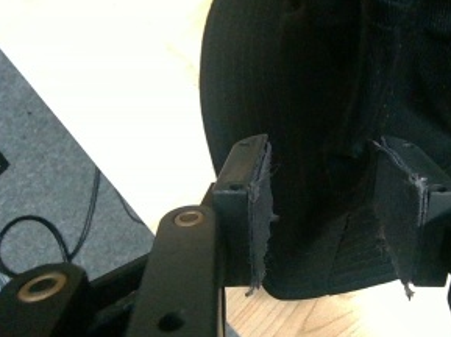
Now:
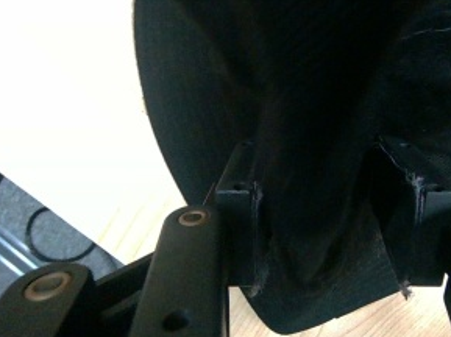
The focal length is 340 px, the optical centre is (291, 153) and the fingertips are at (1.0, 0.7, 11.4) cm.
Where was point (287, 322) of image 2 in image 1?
[287, 288]
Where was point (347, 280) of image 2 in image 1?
[344, 255]
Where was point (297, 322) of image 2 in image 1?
[295, 289]
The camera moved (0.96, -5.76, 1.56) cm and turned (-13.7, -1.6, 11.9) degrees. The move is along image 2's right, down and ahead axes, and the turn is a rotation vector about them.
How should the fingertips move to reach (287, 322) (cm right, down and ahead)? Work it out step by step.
Match in image 1: (287, 288)
Lens distortion: small
Corrected for the turn = (287, 288) rotated by (13.7, 1.6, -11.9) degrees = (315, 198)
Disparity in y = 198 − 322 = -124 px
Pixels from centre = 198 − 153 = 45 px
Depth = (focal length × move down − pixels from centre × move ahead) / disparity = (340 × (-5.76) − 45 × 1.56) / (-124) = (-1958.4 − 70.2) / (-124) = -2028.6 / (-124) = 16.4 cm
Right of the camera = (x − centre x) × depth / focal length = (287 − 291) × 16.4 / 340 = -0.2 cm
Down from the camera = (y − centre y) × depth / focal length = (322 − 153) × 16.4 / 340 = 8.2 cm
From the fingertips = (right, down, depth) − fingertips = (-0.2, 8.2, 16.4) − (1.0, 0.7, 11.4) = (-1.2, 7.5, 5.0) cm
Would the fingertips close on that exact spot? no
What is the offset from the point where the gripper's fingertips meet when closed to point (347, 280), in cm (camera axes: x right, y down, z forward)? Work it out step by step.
Match in image 1: (344, 255)
Lens distortion: small
Corrected for the turn = (344, 255) rotated by (13.7, 1.6, -11.9) degrees = (363, 158)
Disparity in y = 158 − 280 = -122 px
Pixels from centre = 158 − 153 = 5 px
Depth = (focal length × move down − pixels from centre × move ahead) / disparity = (340 × (-5.76) − 5 × 1.56) / (-122) = (-1958.4 − 7.8) / (-122) = -1966.2 / (-122) = 16.1 cm
Right of the camera = (x − centre x) × depth / focal length = (347 − 291) × 16.1 / 340 = 2.7 cm
Down from the camera = (y − centre y) × depth / focal length = (280 − 153) × 16.1 / 340 = 6.0 cm
From the fingertips = (right, down, depth) − fingertips = (2.7, 6.0, 16.1) − (1.0, 0.7, 11.4) = (1.7, 5.3, 4.7) cm
Would the fingertips close on that exact spot? no
